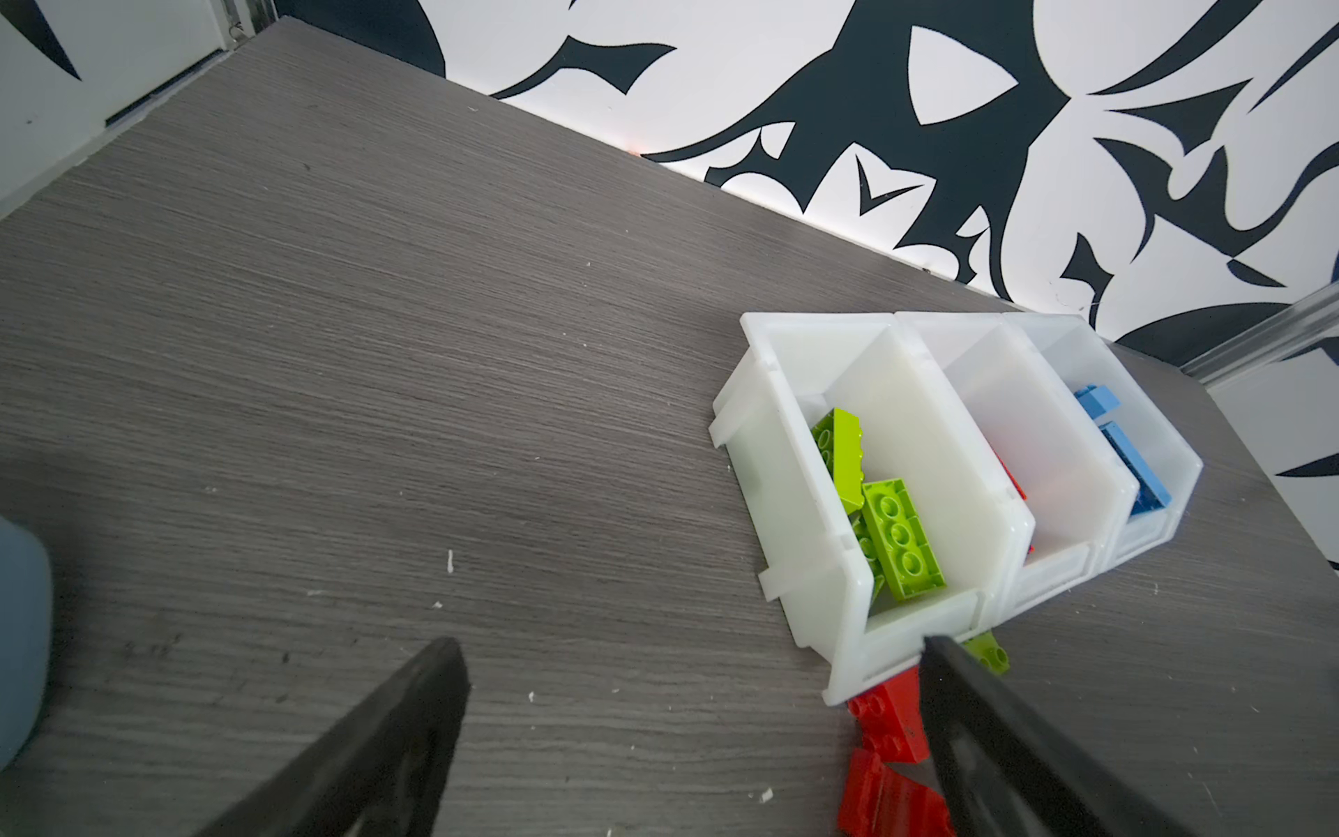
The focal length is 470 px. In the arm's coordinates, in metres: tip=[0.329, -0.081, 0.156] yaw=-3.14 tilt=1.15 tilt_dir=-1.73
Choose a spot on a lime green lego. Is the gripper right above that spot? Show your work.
Lime green lego: pixel (895, 530)
Spot straight below the gripper: (567, 734)
Gap right in the picture ≈ 0.181 m
Gap up in the picture ≈ 0.099 m
Picture right, in the arm's axes = (cos(yaw), sin(yaw)) = (cos(-3.14), sin(-3.14)) = (-1.000, -0.002)
Picture up, in the arm's axes = (-sin(yaw), cos(yaw)) = (0.002, -1.000)
Move = gap right × picture right + gap up × picture up = 0.181 × (-1.000, -0.002) + 0.099 × (0.002, -1.000) = (-0.181, -0.099) m
Target = tip + move = (0.329, -0.081) + (-0.181, -0.099) = (0.148, -0.180) m
Length of the move = √((-0.181)² + (-0.099)²) = 0.206 m
Lined up (within 0.02 m)? 0.206 ≥ 0.02, so no
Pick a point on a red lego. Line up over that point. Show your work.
Red lego: pixel (886, 710)
Spot straight below the gripper: (567, 734)
Gap right in the picture ≈ 0.148 m
Gap up in the picture ≈ 0.010 m
Picture right, in the arm's axes = (cos(yaw), sin(yaw)) = (cos(-3.14), sin(-3.14)) = (-1.000, -0.002)
Picture up, in the arm's axes = (-sin(yaw), cos(yaw)) = (0.002, -1.000)
Move = gap right × picture right + gap up × picture up = 0.148 × (-1.000, -0.002) + 0.010 × (0.002, -1.000) = (-0.148, -0.010) m
Target = tip + move = (0.329, -0.081) + (-0.148, -0.010) = (0.181, -0.091) m
Length of the move = √((-0.148)² + (-0.010)²) = 0.148 m
Lined up already (within 0.02 m)? 0.148 ≥ 0.02, so no
